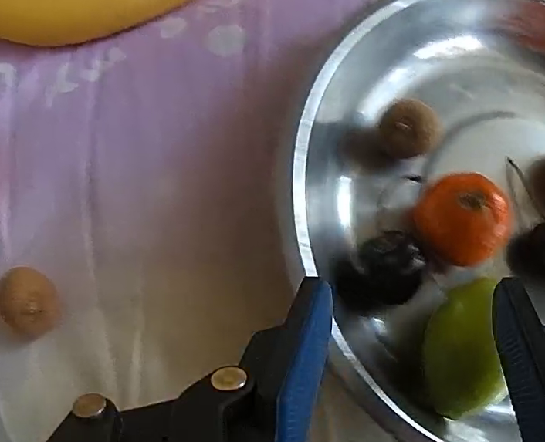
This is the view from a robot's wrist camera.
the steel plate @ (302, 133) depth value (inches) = 7
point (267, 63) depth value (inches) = 8
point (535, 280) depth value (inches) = 7
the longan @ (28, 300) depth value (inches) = 6
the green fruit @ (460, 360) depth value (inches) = 6
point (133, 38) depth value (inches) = 8
